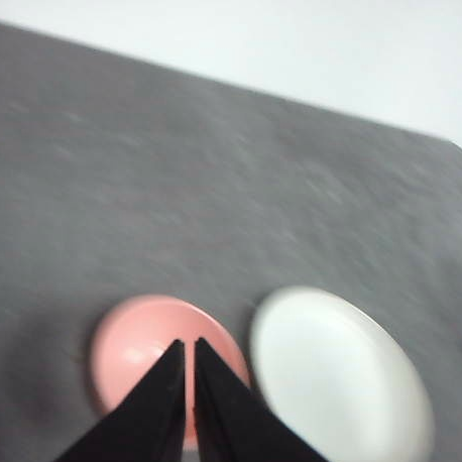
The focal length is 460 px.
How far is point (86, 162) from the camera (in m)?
0.539
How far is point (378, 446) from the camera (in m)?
0.447
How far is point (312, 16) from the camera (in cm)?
75.6
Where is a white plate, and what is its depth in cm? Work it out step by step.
Position in the image: (336, 377)
Edges: (257, 310), (428, 456)
Span in pixels = √((428 − 257)² + (456 − 310)²) = 225 px
Real span ≈ 22.7 cm
Depth = focal length × real span / span in pixels = 460 × 22.7 / 225 = 46.4 cm
